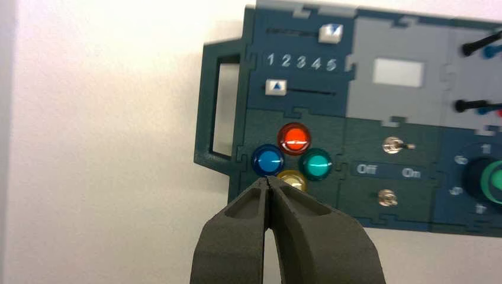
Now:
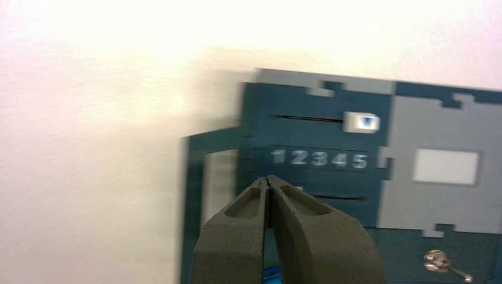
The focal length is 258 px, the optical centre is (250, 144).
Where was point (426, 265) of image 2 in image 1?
[385, 148]
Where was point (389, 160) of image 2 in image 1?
[353, 64]
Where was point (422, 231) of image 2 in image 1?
[381, 122]
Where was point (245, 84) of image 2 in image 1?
[247, 7]
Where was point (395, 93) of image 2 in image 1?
[356, 16]
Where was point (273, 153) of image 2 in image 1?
[268, 58]
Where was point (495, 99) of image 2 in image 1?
[433, 22]
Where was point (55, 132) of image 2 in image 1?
[103, 66]
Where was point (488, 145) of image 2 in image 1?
[430, 56]
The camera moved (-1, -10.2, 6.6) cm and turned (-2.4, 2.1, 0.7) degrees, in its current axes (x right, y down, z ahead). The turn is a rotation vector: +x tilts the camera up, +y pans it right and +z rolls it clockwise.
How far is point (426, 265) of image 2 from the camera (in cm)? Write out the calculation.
In image 1: (385, 148)
Lens distortion: small
With the camera's turn undone = (385, 148) rotated by (2.4, -2.1, -0.7) degrees = (373, 136)
Shift in y = 136 - 265 = -129 px
Pixels from centre = 136 - 144 = -8 px
Depth = (focal length × move down - pixels from centre × move ahead) / shift = (258 × (-10.2) - (-8) × 6.6) / (-129) = (-2631.6 - (-52.8)) / (-129) = -2578.8 / (-129) = 20.0 cm
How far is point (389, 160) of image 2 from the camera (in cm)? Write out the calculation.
In image 1: (353, 64)
Lens distortion: small
With the camera's turn undone = (353, 64) rotated by (2.4, -2.1, -0.7) degrees = (342, 52)
Shift in y = 52 - 160 = -108 px
Pixels from centre = 52 - 144 = -92 px
Depth = (focal length × move down - pixels from centre × move ahead) / shift = (258 × (-10.2) - (-92) × 6.6) / (-108) = (-2631.6 - (-607.2)) / (-108) = -2024.4 / (-108) = 18.7 cm
